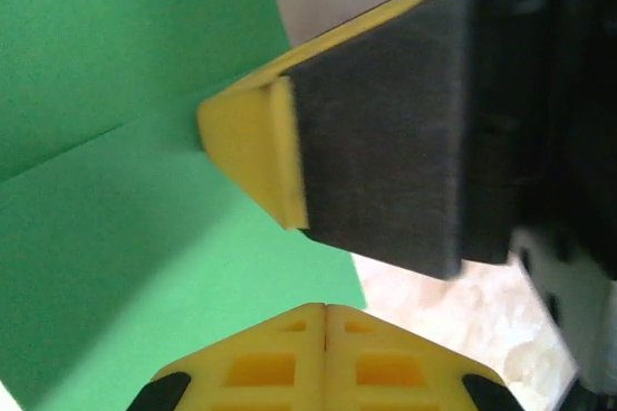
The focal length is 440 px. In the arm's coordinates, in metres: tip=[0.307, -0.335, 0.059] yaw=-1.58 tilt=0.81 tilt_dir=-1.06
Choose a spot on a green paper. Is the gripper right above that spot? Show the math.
Green paper: pixel (122, 257)
Going straight down, the gripper lands at: (225, 276)
Gap right in the image ≈ -0.027 m
Gap up in the image ≈ 0.011 m
Image right, in the arm's axes = (cos(yaw), sin(yaw)) = (cos(-1.58), sin(-1.58)) = (-0.009, -1.000)
Image up, in the arm's axes = (-sin(yaw), cos(yaw)) = (1.000, -0.009)
Move = gap right * image right + gap up * image up = -0.027 * (-0.009, -1.000) + 0.011 * (1.000, -0.009) = (0.011, 0.027) m
Goal = tip + move = (0.307, -0.335) + (0.011, 0.027) = (0.318, -0.308) m
Distance to move = sqrt(0.011^2 + 0.027^2) = 0.029 m
Lined up (within 0.02 m)? 0.029 >= 0.02, so no
